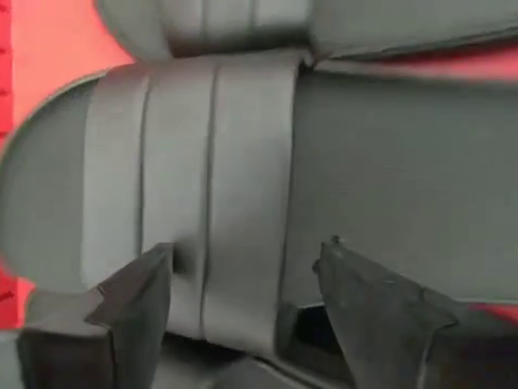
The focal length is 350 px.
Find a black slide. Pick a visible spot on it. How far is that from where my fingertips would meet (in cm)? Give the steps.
Where the fingertips would meet: pixel (244, 255), depth ~ 10.9 cm
Black slide: pixel (242, 156), depth ~ 11.6 cm
Forward = object depth - fingertip depth = 11.6 - 10.9 = 0.7 cm
Right of the fingertips ~ 0.0 cm
Down from the fingertips ~ -3.2 cm
Total distance = sqrt(forward**2 + right**2 + down**2) = sqrt(0.7**2 + 0.0**2 + (-3.2)**2) = 3.3 cm
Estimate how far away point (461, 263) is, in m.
0.171
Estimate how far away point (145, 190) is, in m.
0.124
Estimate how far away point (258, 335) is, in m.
0.121
